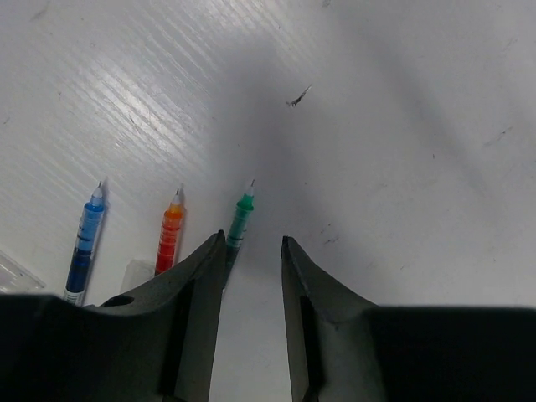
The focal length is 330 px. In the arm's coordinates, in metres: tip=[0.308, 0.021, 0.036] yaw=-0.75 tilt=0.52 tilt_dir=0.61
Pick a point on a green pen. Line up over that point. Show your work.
Green pen: pixel (244, 205)
Going straight down, the gripper lands at: (250, 219)
Error right in the image ≈ -0.003 m
Error up in the image ≈ 0.009 m
Image right, in the arm's axes = (cos(yaw), sin(yaw)) = (cos(-0.75), sin(-0.75)) = (0.732, -0.682)
Image up, in the arm's axes = (-sin(yaw), cos(yaw)) = (0.682, 0.732)
Move = error right × image right + error up × image up = -0.003 × (0.732, -0.682) + 0.009 × (0.682, 0.732) = (0.004, 0.009) m
New position = tip + move = (0.308, 0.021) + (0.004, 0.009) = (0.312, 0.030) m
Length of the move = √(0.004² + 0.009²) = 0.010 m
Already lined up (within 0.02 m)? 0.010 < 0.02, so yes
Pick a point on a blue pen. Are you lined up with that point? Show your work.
Blue pen: pixel (94, 208)
Going straight down, the gripper lands at: (250, 219)
Error right in the image ≈ -0.076 m
Error up in the image ≈ 0.010 m
Image right, in the arm's axes = (cos(yaw), sin(yaw)) = (cos(-0.75), sin(-0.75)) = (0.732, -0.682)
Image up, in the arm's axes = (-sin(yaw), cos(yaw)) = (0.682, 0.732)
Move = error right × image right + error up × image up = -0.076 × (0.732, -0.682) + 0.010 × (0.682, 0.732) = (-0.049, 0.059) m
New position = tip + move = (0.308, 0.021) + (-0.049, 0.059) = (0.259, 0.080) m
Length of the move = √((-0.049)² + 0.059²) = 0.077 m
Lined up (within 0.02 m)? 0.077 ≥ 0.02, so no
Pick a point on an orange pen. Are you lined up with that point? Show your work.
Orange pen: pixel (173, 213)
Going straight down, the gripper lands at: (250, 219)
Error right in the image ≈ -0.038 m
Error up in the image ≈ 0.006 m
Image right, in the arm's axes = (cos(yaw), sin(yaw)) = (cos(-0.75), sin(-0.75)) = (0.732, -0.682)
Image up, in the arm's axes = (-sin(yaw), cos(yaw)) = (0.682, 0.732)
Move = error right × image right + error up × image up = -0.038 × (0.732, -0.682) + 0.006 × (0.682, 0.732) = (-0.024, 0.030) m
New position = tip + move = (0.308, 0.021) + (-0.024, 0.030) = (0.284, 0.051) m
Length of the move = √((-0.024)² + 0.030²) = 0.038 m
Lined up (within 0.02 m)? 0.038 ≥ 0.02, so no
